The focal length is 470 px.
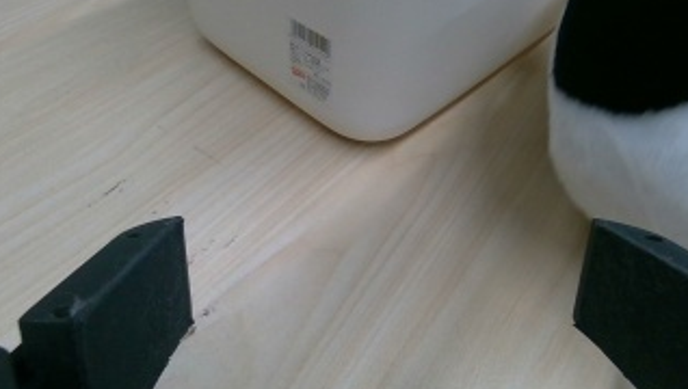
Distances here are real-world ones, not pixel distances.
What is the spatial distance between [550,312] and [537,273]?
0.019 meters

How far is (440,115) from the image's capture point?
275mm

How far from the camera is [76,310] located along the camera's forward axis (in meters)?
0.061

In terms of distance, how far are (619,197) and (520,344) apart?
0.225 ft

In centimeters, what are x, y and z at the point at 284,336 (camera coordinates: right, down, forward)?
(-2.4, 5.6, 18.3)

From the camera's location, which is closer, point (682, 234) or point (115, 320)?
point (115, 320)

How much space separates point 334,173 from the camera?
24.0cm

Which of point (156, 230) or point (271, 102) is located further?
point (271, 102)

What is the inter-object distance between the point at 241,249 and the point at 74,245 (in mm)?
72

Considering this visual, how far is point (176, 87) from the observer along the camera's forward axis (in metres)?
0.274

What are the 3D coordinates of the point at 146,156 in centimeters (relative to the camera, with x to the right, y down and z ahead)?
(-10.1, -1.9, 23.8)

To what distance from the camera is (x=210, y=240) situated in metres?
0.208

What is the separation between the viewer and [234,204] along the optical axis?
22.2cm

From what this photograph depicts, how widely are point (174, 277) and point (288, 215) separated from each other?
13.2 cm

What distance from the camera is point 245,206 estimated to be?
0.222 metres

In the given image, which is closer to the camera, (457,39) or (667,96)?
(667,96)

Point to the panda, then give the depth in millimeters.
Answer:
(682, 89), 145 millimeters

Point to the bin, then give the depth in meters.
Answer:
(371, 24), 0.192 meters

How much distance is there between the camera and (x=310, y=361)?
0.177 m
